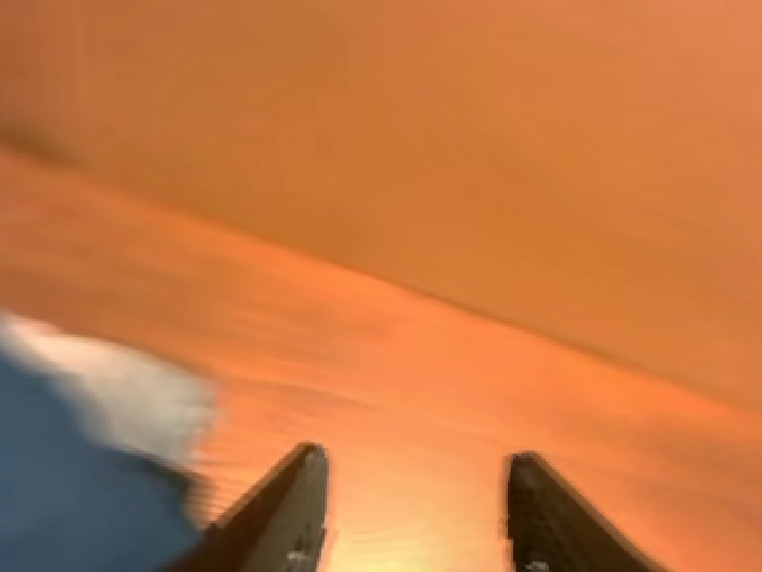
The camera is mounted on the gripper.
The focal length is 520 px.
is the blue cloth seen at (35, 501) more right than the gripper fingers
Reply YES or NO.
NO
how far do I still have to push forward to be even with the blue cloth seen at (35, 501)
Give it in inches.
5.8 in
